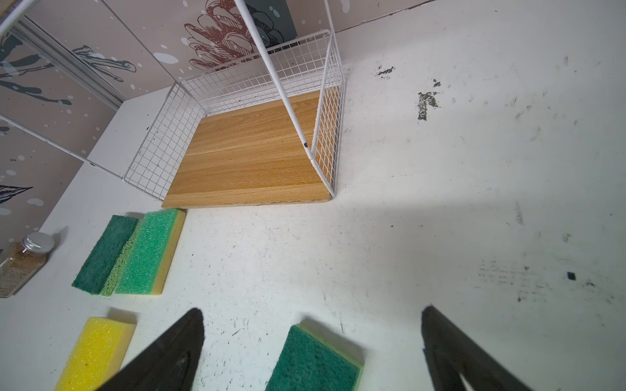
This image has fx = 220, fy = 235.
Quick sanity check: the point at x=194, y=115 more than 70 centimeters out from the camera?
(A) No
(B) Yes
Answer: (A)
Which has the larger distance to the camera, the point at x=60, y=40 or the point at x=393, y=56?
(A) the point at x=60, y=40
(B) the point at x=393, y=56
Answer: (A)
how far the point at x=104, y=259 from the point at x=358, y=132
(A) 70.9 centimeters
(B) 43.6 centimeters
Answer: (B)
What's the depth of the point at x=358, y=132 in this frame?
(A) 14.9 centimeters
(B) 10.3 centimeters
(C) 30.9 centimeters
(D) 21.5 centimeters
Answer: (C)
What is the direct line distance between the point at x=136, y=318 and the point at x=60, y=40?
(A) 74.1 centimeters
(B) 160.1 centimeters
(C) 108.9 centimeters
(D) 235.3 centimeters
Answer: (A)
Is the point at x=104, y=259 nearer the camera than the point at x=202, y=41, or is it the reverse?
(A) the point at x=202, y=41
(B) the point at x=104, y=259
Answer: (B)
